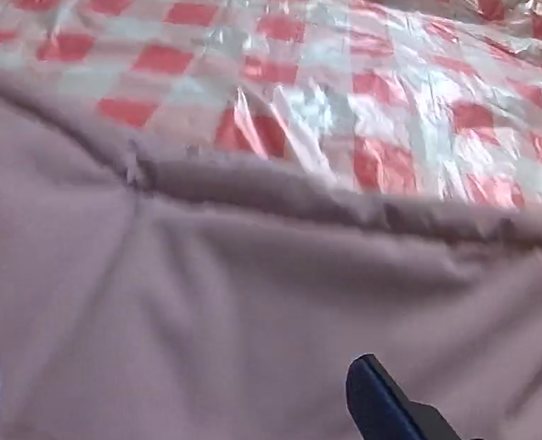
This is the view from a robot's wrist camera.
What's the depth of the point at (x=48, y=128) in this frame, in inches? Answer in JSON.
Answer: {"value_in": 7.7}
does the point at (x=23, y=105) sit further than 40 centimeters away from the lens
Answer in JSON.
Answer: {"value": false}
